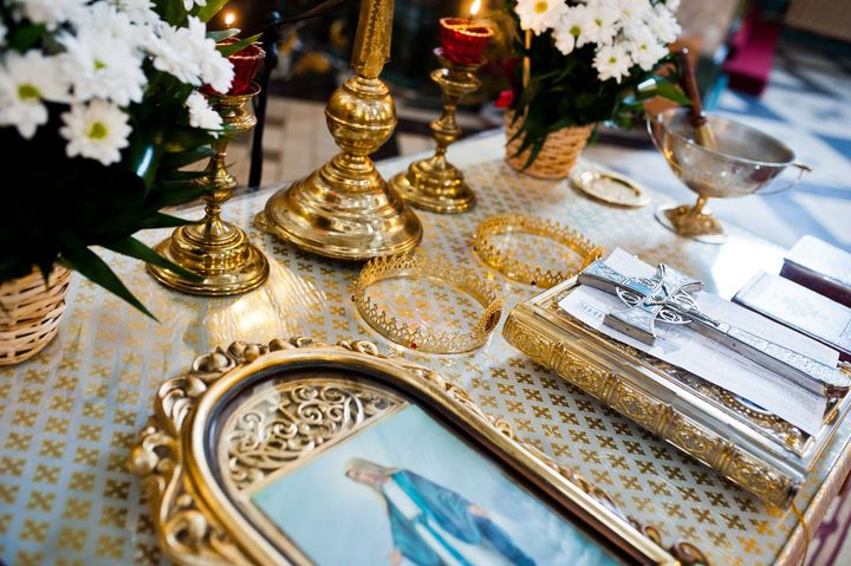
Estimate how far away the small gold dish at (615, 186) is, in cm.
154.7
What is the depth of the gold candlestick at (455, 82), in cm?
134.5
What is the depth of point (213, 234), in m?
0.98
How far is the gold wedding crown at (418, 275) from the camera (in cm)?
99.2
